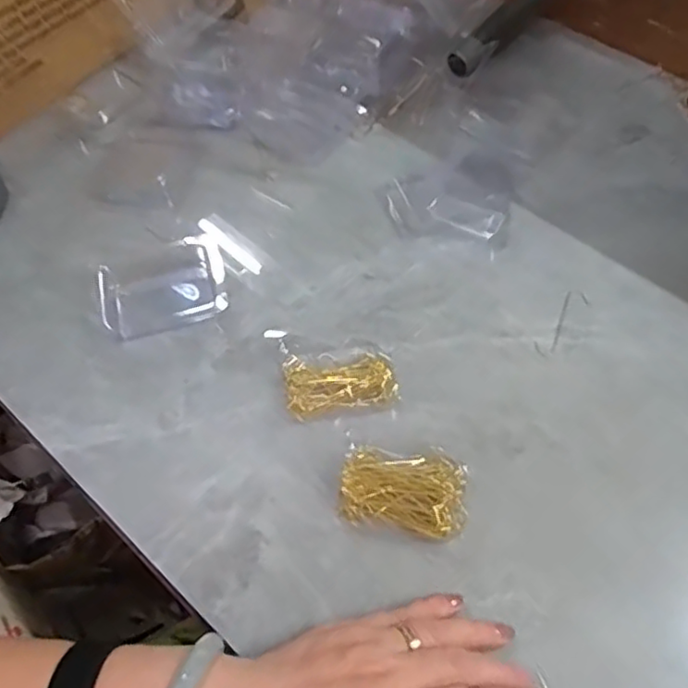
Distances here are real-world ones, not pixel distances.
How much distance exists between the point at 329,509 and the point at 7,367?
0.829ft

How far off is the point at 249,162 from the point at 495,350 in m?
0.27

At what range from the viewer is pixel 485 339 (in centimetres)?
45.5

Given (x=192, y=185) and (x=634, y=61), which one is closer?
(x=192, y=185)

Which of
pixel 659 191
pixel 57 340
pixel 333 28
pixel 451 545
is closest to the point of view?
pixel 451 545

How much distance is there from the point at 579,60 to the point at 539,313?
296 mm

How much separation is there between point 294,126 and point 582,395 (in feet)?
1.09

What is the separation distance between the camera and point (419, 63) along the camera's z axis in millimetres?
587

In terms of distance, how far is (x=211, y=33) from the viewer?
60.7 centimetres

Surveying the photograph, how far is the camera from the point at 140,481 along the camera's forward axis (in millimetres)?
406

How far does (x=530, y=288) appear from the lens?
0.48 meters

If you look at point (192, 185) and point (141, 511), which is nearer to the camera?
point (141, 511)

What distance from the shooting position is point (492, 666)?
32.7 cm

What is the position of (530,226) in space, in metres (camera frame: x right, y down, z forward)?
(0.146, -0.092, 0.505)

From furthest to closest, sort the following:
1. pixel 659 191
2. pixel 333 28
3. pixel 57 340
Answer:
pixel 333 28 → pixel 659 191 → pixel 57 340

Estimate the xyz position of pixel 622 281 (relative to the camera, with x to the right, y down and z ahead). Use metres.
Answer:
(0.208, -0.047, 0.481)

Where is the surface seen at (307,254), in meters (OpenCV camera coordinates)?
(-0.028, -0.069, 0.502)

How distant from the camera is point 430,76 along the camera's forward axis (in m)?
0.59

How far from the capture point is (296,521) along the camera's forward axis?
0.39 meters

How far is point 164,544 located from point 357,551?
0.12m

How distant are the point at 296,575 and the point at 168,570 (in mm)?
76

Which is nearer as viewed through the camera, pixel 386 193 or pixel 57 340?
pixel 57 340

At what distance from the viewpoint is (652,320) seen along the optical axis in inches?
18.06
